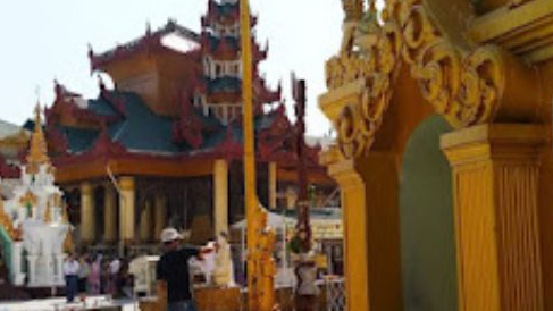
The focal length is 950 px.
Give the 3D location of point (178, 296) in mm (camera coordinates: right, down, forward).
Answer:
(-1129, 1634, 10945)

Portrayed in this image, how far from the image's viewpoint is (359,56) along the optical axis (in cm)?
596

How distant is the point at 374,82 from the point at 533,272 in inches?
64.5

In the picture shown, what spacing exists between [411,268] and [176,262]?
5.40m

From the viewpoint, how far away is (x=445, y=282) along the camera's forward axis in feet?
19.4

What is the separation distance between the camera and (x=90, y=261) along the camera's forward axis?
113 feet

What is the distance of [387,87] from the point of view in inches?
211

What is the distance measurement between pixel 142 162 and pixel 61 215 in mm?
4413

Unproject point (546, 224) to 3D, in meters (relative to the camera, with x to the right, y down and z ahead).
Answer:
(1.22, 0.31, 4.33)

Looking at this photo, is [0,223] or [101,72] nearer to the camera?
[0,223]

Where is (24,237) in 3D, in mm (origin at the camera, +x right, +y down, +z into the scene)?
(-8629, 2818, 32311)

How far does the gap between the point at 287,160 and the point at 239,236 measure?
743cm

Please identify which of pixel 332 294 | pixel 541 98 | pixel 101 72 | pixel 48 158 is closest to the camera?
pixel 541 98

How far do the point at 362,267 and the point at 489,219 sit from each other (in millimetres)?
1474

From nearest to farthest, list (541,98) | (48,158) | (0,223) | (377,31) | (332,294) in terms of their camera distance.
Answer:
1. (541,98)
2. (377,31)
3. (332,294)
4. (0,223)
5. (48,158)

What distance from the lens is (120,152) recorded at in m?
37.8

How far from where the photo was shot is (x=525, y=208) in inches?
169

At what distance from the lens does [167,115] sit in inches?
1689

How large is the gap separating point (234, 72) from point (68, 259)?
16.4 meters

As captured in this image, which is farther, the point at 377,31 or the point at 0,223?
the point at 0,223

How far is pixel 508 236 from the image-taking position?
4276 mm

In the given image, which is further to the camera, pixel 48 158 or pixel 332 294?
pixel 48 158

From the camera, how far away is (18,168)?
47193mm
